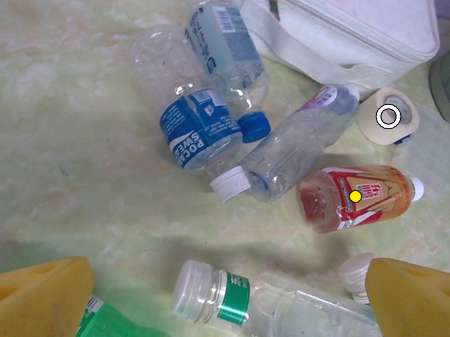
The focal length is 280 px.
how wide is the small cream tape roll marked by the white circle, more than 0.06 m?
Yes
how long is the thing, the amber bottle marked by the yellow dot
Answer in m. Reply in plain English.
Around 0.134 m, longest side.
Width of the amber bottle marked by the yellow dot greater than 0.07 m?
No
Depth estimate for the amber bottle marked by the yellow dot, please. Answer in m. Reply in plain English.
The amber bottle marked by the yellow dot sits about 0.243 m away.
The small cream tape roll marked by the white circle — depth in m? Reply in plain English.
The camera is 0.332 m from the small cream tape roll marked by the white circle.
